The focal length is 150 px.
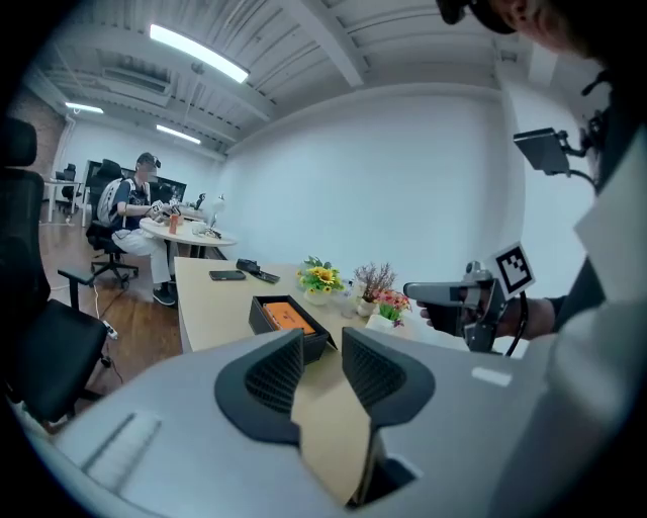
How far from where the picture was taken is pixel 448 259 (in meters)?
0.82

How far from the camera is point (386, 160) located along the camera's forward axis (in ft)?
3.58

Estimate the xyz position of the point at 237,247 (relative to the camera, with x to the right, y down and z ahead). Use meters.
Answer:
(-1.517, -0.168, 2.494)

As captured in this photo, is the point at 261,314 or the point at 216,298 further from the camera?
the point at 216,298

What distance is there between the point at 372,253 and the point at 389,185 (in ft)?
1.82

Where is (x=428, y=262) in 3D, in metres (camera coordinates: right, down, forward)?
(0.700, 0.038, 0.902)

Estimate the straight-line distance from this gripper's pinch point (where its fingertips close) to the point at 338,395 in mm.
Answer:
307

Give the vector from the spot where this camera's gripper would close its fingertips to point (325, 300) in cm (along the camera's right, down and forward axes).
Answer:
(0.2, 15.5, 59.3)

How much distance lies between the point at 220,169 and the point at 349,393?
18.200 ft

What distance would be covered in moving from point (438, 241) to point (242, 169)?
3.55 meters

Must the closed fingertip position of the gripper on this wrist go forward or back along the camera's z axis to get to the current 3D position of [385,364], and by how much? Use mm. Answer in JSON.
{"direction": "back", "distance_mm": 42}

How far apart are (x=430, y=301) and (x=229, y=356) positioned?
0.24 meters

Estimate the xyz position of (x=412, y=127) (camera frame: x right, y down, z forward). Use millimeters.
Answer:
(756, -1085, 946)

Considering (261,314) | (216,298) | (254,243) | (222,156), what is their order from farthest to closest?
(222,156)
(254,243)
(216,298)
(261,314)

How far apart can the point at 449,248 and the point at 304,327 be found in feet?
3.29

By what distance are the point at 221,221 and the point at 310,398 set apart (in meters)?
3.82

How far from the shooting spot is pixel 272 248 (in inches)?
73.77

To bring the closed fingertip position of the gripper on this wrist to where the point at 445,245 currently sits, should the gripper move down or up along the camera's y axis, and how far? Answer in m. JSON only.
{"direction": "up", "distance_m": 0.128}

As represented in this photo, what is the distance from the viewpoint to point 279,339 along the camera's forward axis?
0.10 meters

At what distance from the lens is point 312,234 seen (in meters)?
1.50

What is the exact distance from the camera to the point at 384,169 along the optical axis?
3.618 ft

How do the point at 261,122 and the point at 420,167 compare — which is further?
the point at 261,122

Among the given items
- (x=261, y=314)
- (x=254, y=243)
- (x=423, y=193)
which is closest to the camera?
(x=261, y=314)

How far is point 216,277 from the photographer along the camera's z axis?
1.922 ft

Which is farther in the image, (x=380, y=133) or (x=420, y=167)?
(x=380, y=133)

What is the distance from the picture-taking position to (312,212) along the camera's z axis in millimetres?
1521

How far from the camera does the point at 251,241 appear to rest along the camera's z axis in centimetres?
220.8
